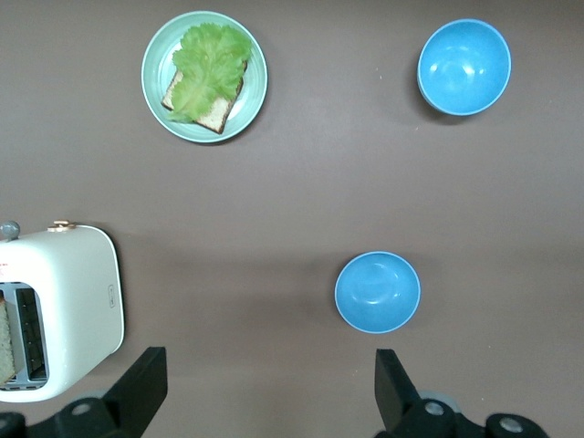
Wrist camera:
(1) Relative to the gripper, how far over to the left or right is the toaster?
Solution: Looks like 30.3cm to the left.
